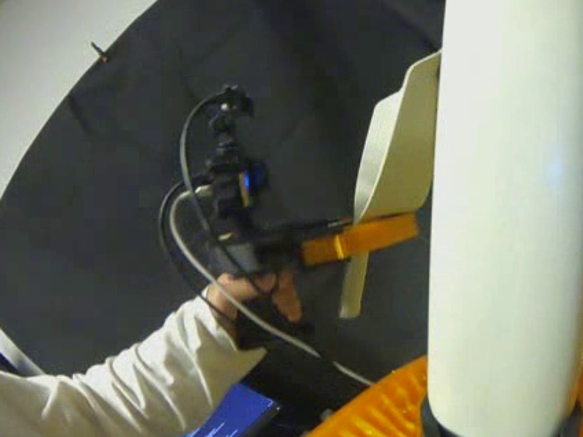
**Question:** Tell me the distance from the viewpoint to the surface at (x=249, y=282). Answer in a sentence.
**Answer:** It's 48 cm away.

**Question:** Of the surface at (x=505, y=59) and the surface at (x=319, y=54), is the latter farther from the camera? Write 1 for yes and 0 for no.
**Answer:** 1

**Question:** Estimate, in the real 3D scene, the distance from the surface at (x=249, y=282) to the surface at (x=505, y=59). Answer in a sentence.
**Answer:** It comes to 43 cm.

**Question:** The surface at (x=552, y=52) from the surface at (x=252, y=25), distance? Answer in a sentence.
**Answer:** It comes to 201 cm.

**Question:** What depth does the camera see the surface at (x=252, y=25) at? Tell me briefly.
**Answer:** 184 cm, roughly.

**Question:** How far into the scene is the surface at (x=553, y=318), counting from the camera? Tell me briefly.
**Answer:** Around 8 cm.

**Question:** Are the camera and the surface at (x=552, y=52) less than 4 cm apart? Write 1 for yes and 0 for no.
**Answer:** 0

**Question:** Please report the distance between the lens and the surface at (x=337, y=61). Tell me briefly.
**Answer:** Approximately 183 cm.

